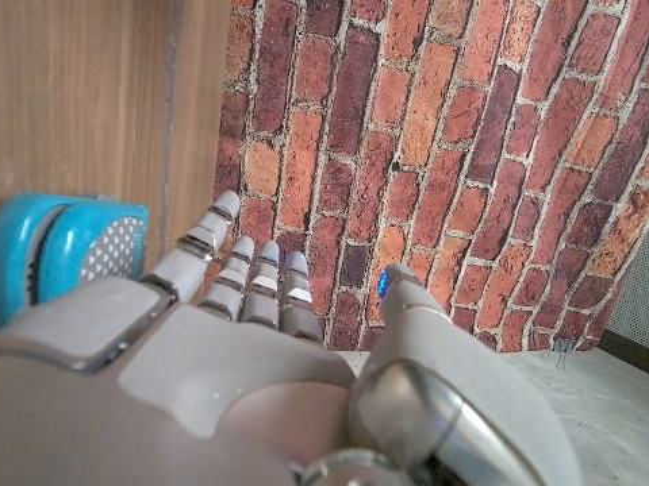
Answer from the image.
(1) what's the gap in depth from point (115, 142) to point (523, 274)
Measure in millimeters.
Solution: 551
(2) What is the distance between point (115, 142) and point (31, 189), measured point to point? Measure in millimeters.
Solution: 69
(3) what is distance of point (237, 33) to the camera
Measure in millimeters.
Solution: 478
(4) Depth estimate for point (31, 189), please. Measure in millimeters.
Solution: 107
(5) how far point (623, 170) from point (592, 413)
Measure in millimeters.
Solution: 584
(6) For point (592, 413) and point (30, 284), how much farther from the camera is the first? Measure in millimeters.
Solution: 770
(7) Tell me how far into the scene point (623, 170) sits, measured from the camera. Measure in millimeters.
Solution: 669
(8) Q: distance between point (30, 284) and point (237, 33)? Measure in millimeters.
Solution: 510
